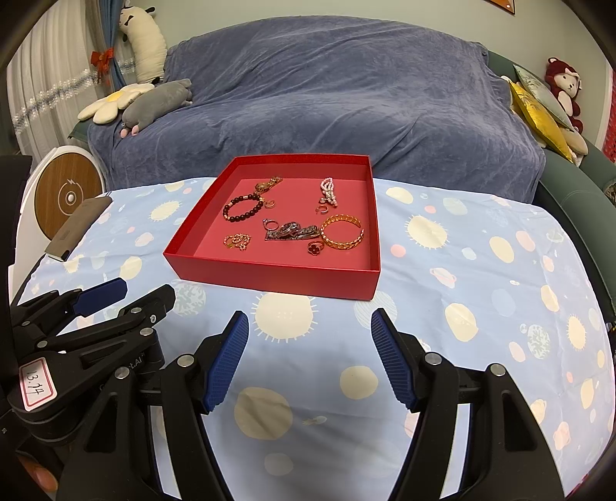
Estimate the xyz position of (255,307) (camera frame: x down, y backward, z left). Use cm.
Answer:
(6.1, -24.6, 5.7)

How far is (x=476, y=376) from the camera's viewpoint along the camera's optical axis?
0.204 ft

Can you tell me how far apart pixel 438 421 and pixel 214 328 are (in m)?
0.232

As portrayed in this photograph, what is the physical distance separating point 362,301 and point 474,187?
0.806 meters

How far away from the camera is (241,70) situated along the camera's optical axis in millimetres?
955

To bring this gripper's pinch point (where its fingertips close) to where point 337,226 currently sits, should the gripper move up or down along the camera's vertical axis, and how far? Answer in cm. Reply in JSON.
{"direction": "up", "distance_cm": 6.8}

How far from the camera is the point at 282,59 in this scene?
888 millimetres

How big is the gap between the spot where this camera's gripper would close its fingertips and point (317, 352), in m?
0.101

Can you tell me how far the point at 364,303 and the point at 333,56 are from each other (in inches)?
46.38

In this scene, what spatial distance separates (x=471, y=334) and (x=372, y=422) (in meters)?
0.141

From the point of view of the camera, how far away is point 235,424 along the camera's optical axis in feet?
0.529

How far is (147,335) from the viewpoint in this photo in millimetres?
82

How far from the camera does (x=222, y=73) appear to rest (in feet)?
3.327

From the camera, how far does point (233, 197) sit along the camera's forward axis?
1.270ft

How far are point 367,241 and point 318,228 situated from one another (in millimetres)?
65

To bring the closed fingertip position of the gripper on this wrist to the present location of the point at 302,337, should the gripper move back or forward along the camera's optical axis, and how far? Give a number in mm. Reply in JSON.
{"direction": "forward", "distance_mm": 92}

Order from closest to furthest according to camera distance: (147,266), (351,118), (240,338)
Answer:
(240,338) → (147,266) → (351,118)

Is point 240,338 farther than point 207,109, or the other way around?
point 207,109

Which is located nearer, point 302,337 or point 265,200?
point 302,337

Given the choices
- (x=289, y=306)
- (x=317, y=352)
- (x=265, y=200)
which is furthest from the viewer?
(x=265, y=200)

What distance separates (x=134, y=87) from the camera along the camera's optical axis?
2.834 feet

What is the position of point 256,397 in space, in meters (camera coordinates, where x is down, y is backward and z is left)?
(0.132, -0.180, 0.046)

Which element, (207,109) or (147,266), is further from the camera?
(207,109)

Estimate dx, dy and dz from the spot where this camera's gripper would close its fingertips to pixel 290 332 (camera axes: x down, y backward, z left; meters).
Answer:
(0.044, -0.096, 0.019)

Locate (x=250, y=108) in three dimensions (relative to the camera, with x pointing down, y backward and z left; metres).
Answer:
(-0.568, -0.814, 0.233)

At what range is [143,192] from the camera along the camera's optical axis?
17.37 inches

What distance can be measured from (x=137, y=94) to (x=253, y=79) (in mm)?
643
